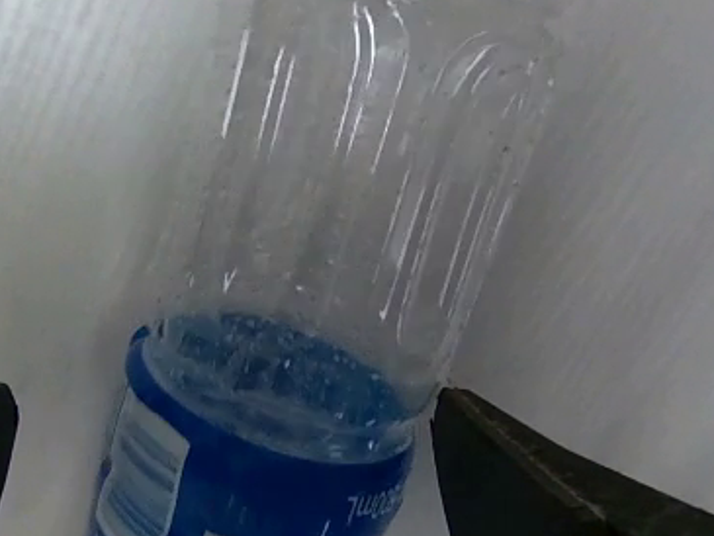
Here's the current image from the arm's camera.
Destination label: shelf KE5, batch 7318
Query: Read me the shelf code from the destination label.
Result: The shelf code is KE5.
Query: What's the additional depth of point x=595, y=102 compared with point x=505, y=464?
Result: about 7.7 centimetres
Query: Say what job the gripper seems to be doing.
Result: It seems to be picking up or placing a clear plastic bottle.
Query: How far is it from the blue-label bottle seen at x=312, y=310 over to point x=595, y=102?
Result: about 8.0 centimetres
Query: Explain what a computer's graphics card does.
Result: A graphics card processes and renders the images shown on a computer's screen.
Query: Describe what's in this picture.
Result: A clear, ribbed plastic bottle with a blue label lies on a plain greyish-white surface, with dark gripper fingers at the left and right edges.
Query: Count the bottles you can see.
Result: Just one bottle.
